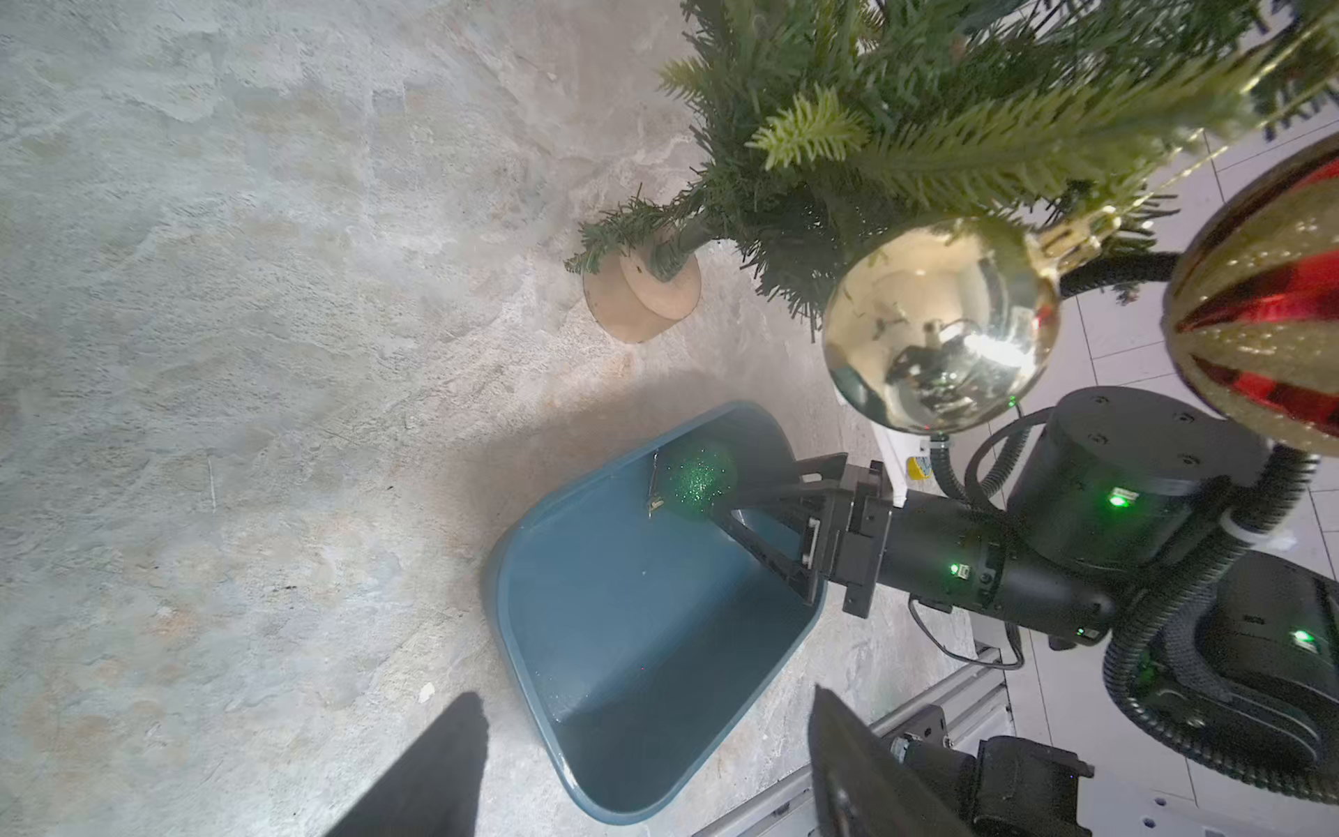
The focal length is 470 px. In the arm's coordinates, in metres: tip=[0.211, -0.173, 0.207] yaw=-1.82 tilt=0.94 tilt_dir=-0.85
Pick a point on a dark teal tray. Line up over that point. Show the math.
Dark teal tray: at (648, 629)
Going straight down, the gripper lands at: (424, 626)
Error right in the image ≈ 0.144 m
Error up in the image ≈ -0.012 m
Image right, in the arm's axes = (cos(yaw), sin(yaw)) = (cos(-1.82), sin(-1.82)) = (-0.247, -0.969)
Image up, in the arm's axes = (-sin(yaw), cos(yaw)) = (0.969, -0.247)
Move = error right × image right + error up × image up = 0.144 × (-0.247, -0.969) + (-0.012) × (0.969, -0.247) = (-0.047, -0.137) m
Goal = tip + move = (0.211, -0.173) + (-0.047, -0.137) = (0.164, -0.310) m
Distance to move = √((-0.047)² + (-0.137)²) = 0.145 m
Lined up before the move (within 0.02 m)? 0.145 ≥ 0.02, so no
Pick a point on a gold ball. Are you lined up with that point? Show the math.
Gold ball: at (941, 321)
Going straight down, the gripper lands at: (424, 626)
Error right in the image ≈ 0.058 m
Error up in the image ≈ 0.080 m
Image right, in the arm's axes = (cos(yaw), sin(yaw)) = (cos(-1.82), sin(-1.82)) = (-0.247, -0.969)
Image up, in the arm's axes = (-sin(yaw), cos(yaw)) = (0.969, -0.247)
Move = error right × image right + error up × image up = 0.058 × (-0.247, -0.969) + 0.080 × (0.969, -0.247) = (0.063, -0.076) m
Goal = tip + move = (0.211, -0.173) + (0.063, -0.076) = (0.274, -0.249) m
Distance to move = √(0.063² + (-0.076)²) = 0.099 m
Lined up (within 0.02 m)? 0.099 ≥ 0.02, so no
